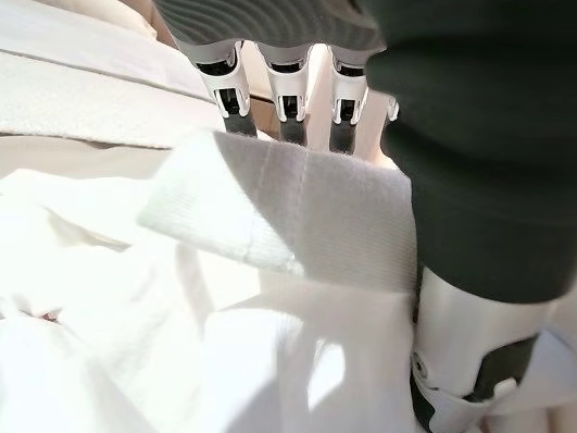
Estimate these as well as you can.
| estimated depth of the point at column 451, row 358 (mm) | 77 |
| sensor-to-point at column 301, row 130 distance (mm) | 179 |
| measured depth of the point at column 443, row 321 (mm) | 74 |
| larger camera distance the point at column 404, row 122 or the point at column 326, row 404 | point at column 326, row 404 |
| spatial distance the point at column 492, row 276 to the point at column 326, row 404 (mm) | 53 |
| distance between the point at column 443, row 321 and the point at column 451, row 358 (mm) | 10 |
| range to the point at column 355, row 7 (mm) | 62 |
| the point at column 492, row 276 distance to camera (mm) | 62 |
